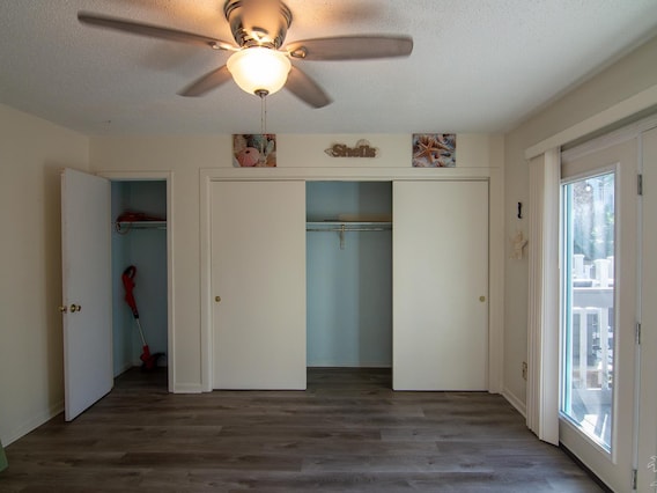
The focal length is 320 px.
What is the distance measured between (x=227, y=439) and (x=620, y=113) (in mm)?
3211

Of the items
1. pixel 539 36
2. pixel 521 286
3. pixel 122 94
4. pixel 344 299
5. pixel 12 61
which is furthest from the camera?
pixel 344 299

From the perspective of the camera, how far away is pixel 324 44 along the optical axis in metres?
1.28

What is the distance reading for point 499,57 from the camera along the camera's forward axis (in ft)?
5.52

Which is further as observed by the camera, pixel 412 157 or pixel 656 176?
pixel 412 157

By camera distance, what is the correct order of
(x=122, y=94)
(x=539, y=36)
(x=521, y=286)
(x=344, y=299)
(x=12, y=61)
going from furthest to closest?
(x=344, y=299)
(x=521, y=286)
(x=122, y=94)
(x=12, y=61)
(x=539, y=36)

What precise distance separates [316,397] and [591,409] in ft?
6.88

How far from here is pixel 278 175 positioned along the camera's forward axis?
3.09 meters

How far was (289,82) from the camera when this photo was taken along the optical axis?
1602 millimetres

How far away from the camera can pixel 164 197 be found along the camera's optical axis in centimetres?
378

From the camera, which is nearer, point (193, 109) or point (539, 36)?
point (539, 36)

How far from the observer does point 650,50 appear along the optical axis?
149 centimetres

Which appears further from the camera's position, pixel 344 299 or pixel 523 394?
pixel 344 299

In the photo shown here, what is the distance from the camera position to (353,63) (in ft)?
5.79

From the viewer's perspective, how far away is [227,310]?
3.17m

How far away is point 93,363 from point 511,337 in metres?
3.74

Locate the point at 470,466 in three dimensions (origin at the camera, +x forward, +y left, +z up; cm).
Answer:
(203, -92, -143)

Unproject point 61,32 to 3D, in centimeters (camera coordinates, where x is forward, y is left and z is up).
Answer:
(158, 126, 101)

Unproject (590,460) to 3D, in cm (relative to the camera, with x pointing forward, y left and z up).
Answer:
(193, -164, -134)

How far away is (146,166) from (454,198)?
296 cm

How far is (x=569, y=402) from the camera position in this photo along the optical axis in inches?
85.7

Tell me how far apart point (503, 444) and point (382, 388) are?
1.16m

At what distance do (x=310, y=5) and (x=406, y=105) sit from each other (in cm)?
119
